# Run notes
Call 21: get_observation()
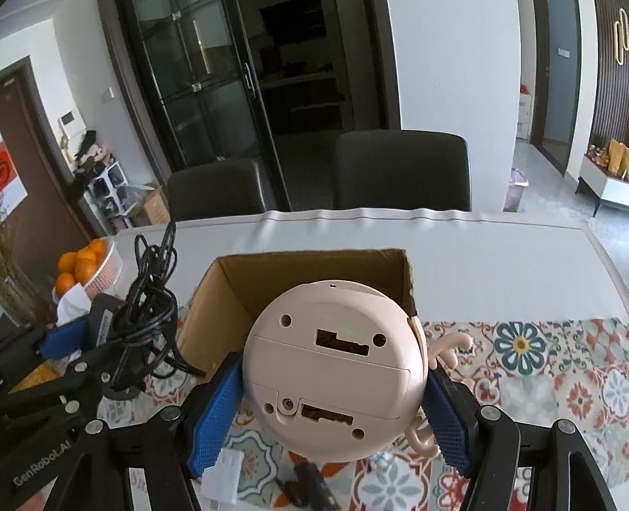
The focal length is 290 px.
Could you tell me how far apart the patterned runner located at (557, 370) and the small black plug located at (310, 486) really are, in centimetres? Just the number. 37.1
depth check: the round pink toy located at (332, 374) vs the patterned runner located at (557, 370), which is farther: patterned runner
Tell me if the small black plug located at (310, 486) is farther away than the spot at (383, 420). Yes.
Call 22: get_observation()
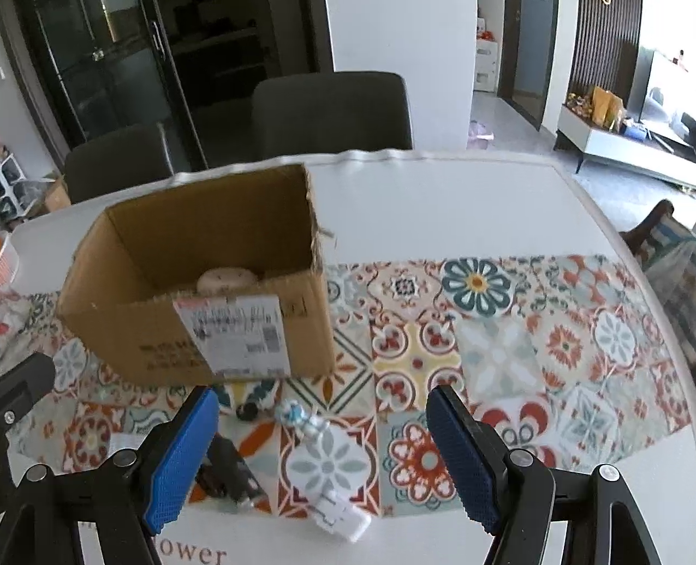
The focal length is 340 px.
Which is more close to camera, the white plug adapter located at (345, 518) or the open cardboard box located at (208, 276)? white plug adapter
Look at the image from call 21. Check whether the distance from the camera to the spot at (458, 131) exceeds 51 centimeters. Yes.
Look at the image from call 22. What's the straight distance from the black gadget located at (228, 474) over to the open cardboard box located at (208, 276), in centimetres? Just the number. 21.8
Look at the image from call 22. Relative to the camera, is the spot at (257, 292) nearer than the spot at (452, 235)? Yes.
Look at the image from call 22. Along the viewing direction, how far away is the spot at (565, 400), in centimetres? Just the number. 29.0
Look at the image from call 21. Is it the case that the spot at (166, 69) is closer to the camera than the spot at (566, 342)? No.
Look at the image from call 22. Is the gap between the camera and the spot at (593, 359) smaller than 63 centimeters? Yes.
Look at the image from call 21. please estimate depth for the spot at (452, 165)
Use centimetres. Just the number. 67.5
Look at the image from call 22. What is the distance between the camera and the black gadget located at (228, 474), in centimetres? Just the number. 24.0
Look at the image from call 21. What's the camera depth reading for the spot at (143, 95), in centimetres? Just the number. 140.4
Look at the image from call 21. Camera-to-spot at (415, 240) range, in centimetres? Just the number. 53.5
